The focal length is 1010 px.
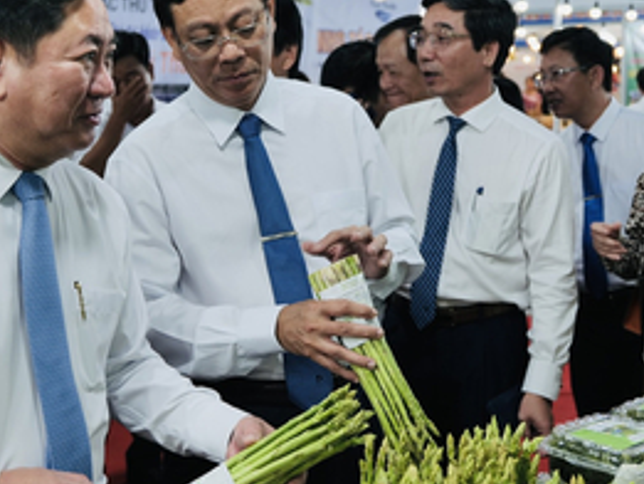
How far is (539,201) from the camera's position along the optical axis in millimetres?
2805

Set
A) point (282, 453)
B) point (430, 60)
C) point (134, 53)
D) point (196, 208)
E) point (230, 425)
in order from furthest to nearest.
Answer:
point (134, 53)
point (430, 60)
point (196, 208)
point (230, 425)
point (282, 453)

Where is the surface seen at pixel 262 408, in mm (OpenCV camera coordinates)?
(-121, 341, 2157)

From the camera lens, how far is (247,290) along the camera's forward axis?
2.18 meters

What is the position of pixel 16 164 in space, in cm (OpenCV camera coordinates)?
(-45, -12, 149)

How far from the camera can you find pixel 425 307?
278 cm

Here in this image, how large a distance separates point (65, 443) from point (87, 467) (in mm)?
78

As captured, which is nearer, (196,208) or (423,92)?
(196,208)

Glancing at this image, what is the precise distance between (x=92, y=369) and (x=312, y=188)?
79cm

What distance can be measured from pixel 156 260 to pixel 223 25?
52 centimetres

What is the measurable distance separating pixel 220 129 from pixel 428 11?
42.3 inches

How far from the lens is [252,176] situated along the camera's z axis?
2.15 m

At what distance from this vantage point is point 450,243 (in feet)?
9.48

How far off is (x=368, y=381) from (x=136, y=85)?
2.23 meters

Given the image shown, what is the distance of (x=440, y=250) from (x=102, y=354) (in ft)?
4.56

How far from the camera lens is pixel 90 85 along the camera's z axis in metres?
1.45

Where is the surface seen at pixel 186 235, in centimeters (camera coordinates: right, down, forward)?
(-29, -2, 218)

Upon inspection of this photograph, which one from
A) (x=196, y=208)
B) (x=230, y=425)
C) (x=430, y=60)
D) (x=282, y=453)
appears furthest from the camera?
(x=430, y=60)

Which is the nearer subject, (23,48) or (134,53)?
(23,48)

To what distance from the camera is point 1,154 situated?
148 centimetres

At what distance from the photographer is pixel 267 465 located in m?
1.36

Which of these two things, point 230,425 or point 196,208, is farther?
point 196,208

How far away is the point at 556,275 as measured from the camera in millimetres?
2778
